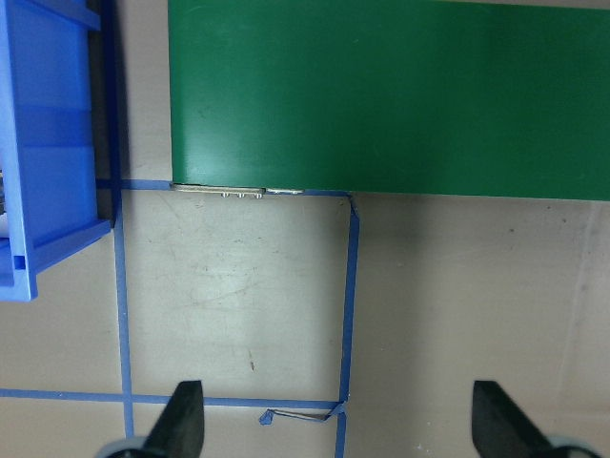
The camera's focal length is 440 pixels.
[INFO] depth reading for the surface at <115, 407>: 497 millimeters
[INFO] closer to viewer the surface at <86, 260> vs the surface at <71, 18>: the surface at <71, 18>
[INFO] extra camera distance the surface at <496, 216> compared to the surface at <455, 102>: 91 millimeters
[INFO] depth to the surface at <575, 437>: 504 millimeters
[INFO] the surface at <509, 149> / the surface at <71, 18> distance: 379 millimeters
